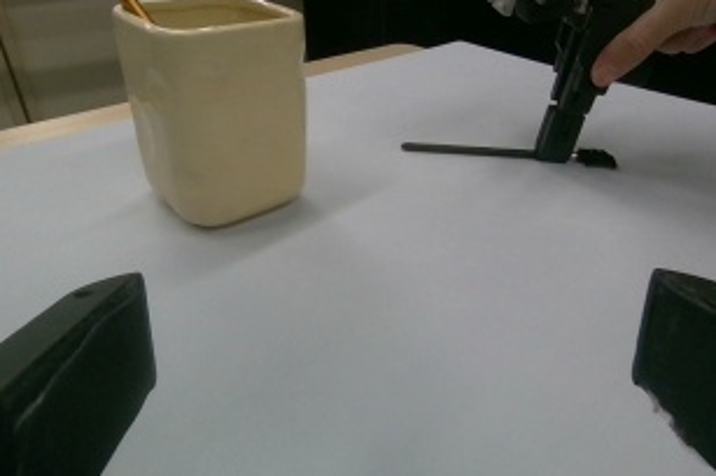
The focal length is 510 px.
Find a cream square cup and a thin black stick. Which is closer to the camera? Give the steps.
Cream square cup: at (213, 106), depth ≈ 24.8 cm
Thin black stick: at (467, 152), depth ≈ 39.1 cm
Depths: 24.8 < 39.1
Closer: cream square cup
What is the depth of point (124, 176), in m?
0.345
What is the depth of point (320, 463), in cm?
18.0
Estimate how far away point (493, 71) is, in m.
0.566
